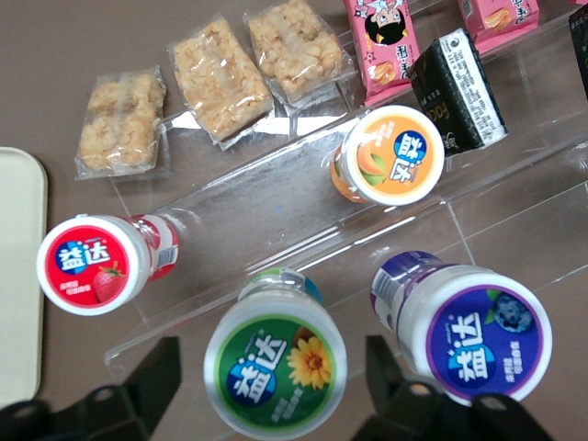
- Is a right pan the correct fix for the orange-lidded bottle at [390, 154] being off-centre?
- Yes.
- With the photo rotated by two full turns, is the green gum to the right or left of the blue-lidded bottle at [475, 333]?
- Left.
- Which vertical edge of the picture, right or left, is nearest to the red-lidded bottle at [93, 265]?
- Left.
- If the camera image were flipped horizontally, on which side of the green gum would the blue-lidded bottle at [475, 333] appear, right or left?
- Left.
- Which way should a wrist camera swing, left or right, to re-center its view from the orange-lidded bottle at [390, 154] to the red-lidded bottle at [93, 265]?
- Left.
